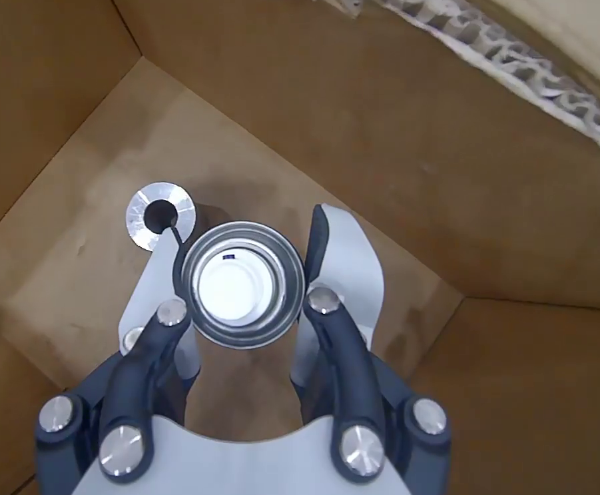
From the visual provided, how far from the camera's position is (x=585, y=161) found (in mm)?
86

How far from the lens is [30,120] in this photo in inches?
6.50

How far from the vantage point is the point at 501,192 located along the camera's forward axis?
11.8 centimetres

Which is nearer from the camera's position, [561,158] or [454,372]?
[561,158]

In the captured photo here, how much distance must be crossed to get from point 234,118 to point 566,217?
0.620 ft

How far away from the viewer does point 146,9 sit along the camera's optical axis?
0.489 feet

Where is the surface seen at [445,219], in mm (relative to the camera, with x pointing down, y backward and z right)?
(-11, -159, 65)

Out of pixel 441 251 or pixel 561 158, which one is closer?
pixel 561 158

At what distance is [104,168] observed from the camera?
0.210m

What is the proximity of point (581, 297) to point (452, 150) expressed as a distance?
0.085 m

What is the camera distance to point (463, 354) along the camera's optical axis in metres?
0.204

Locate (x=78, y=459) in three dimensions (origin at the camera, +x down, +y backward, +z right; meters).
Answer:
(0.044, -0.062, -0.045)

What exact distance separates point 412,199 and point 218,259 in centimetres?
10.5

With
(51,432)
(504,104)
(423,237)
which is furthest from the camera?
(423,237)

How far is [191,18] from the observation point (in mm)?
135

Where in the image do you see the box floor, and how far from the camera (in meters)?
[60, 264], 0.205 meters

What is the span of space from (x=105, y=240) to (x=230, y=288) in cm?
15.7

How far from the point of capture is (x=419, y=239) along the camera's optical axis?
198mm

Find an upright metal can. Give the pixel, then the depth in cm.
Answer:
(244,291), 10.2 cm
